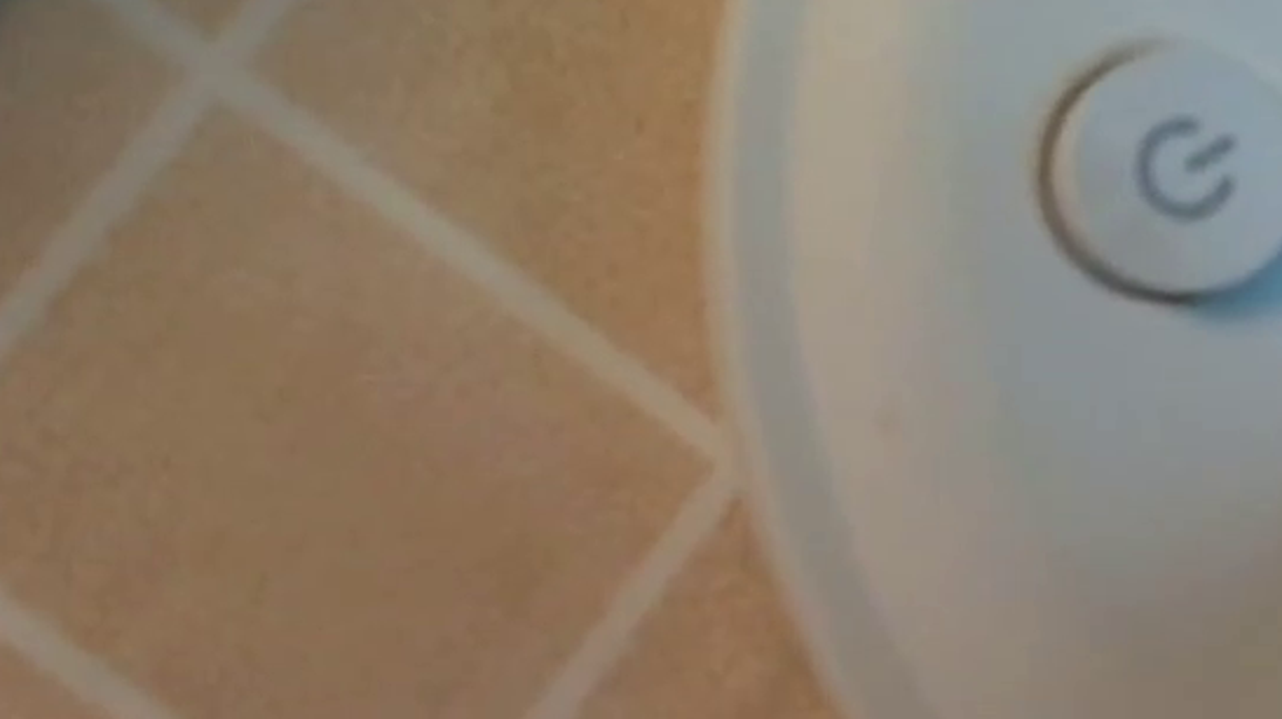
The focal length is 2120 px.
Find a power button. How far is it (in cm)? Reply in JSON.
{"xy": [1175, 151], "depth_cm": 12.0}
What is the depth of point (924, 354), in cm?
11.9
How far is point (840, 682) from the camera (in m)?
0.119
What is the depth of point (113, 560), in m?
0.141
